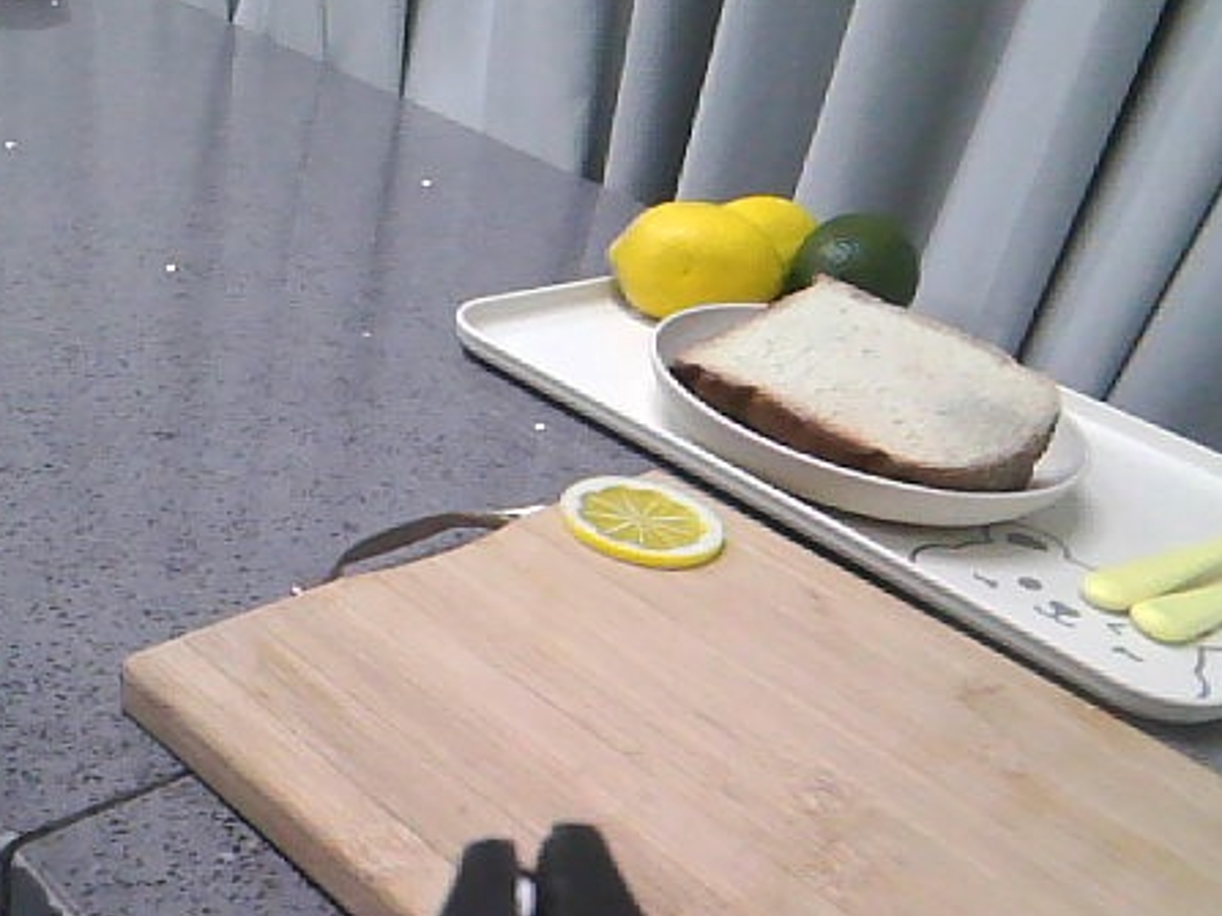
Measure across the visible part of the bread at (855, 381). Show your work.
True size ~ 14.0 cm
Edge pixels: (727, 329), (1039, 456)
Size in pixels = sqrt((1039 - 727)**2 + (456 - 329)**2) = 337 px
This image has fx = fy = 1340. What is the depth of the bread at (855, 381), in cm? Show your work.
Distance = focal length * true size / size in pixels = 1340 * 14.0 / 337 = 55.7 cm
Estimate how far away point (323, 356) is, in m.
0.600
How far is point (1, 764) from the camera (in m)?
0.340
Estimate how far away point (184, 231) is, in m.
0.708
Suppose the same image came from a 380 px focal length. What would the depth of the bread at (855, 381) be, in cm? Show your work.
Distance = focal length * true size / size in pixels = 380 * 14.0 / 337 = 15.8 cm
